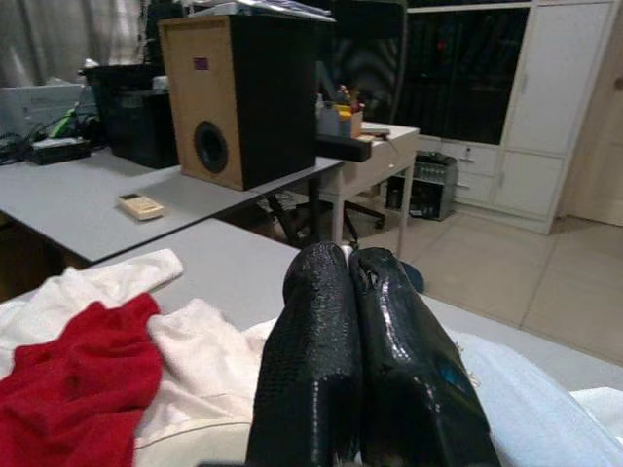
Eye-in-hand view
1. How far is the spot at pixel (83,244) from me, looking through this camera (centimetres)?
63.6 centimetres.
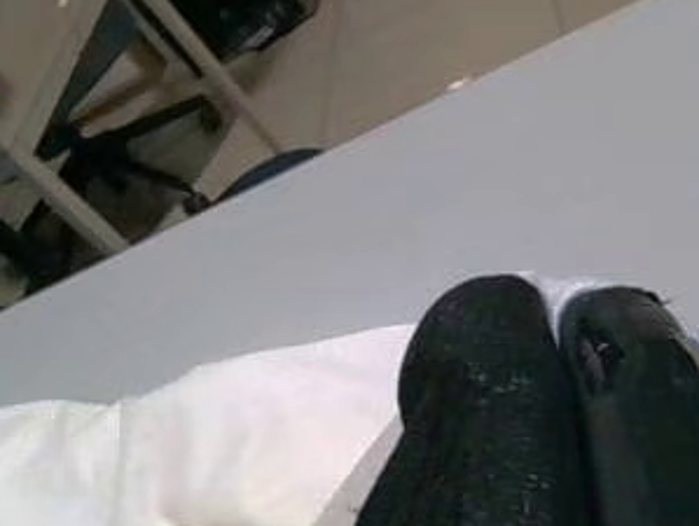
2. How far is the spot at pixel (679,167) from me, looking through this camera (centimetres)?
32.9 centimetres.
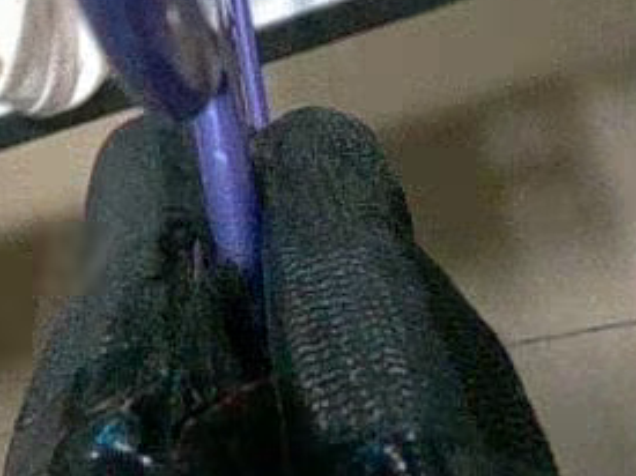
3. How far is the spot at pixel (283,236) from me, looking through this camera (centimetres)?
7.3 centimetres.
